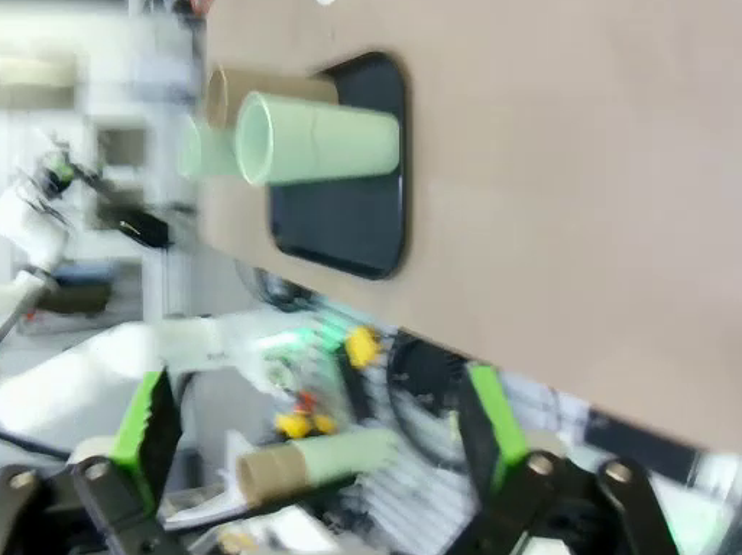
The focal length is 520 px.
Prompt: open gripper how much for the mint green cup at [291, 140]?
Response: 0.077 m.

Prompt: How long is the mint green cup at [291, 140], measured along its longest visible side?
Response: 0.173 m.

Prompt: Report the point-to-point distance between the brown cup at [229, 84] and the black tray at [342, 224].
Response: 0.228 m.

